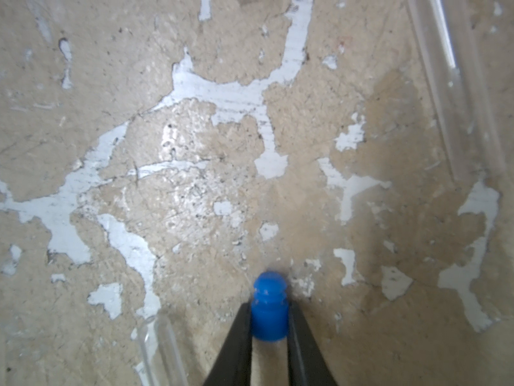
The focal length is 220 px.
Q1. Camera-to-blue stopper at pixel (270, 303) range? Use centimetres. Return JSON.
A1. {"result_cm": 8.5}

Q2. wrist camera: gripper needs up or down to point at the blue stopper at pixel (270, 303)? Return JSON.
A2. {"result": "up"}

